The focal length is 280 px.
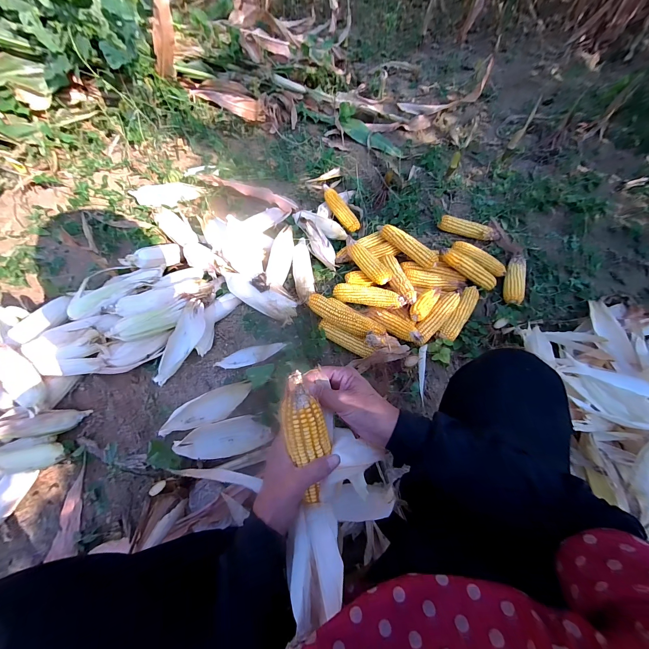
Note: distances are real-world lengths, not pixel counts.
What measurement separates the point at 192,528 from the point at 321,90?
5.341ft

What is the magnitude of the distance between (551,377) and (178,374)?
77.5 centimetres

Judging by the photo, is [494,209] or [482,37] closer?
[494,209]

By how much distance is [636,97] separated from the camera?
4.358ft

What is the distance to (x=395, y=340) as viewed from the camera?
748 millimetres

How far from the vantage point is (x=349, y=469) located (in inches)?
13.47

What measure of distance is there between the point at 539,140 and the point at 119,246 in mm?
1713

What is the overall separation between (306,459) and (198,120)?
4.981 ft

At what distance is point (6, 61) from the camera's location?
1.008 metres

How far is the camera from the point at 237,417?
685mm

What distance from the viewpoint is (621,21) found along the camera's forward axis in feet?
4.883

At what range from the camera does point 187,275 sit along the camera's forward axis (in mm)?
814

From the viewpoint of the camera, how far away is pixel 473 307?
2.628ft

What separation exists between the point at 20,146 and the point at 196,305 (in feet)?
3.367

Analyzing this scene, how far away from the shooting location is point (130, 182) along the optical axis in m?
1.041

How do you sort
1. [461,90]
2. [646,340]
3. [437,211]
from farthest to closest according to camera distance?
1. [461,90]
2. [437,211]
3. [646,340]

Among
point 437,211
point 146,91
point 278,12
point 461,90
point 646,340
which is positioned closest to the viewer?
point 646,340

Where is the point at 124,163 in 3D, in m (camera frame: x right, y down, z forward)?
(-0.774, -0.623, 1.089)

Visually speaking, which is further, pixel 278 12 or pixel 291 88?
pixel 278 12

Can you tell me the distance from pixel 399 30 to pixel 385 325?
205.1 centimetres

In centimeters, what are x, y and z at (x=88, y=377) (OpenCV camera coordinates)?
(-59.8, 13.4, 71.4)

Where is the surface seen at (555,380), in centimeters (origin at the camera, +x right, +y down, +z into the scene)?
(31.2, 7.6, 37.9)

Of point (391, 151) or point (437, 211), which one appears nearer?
point (437, 211)
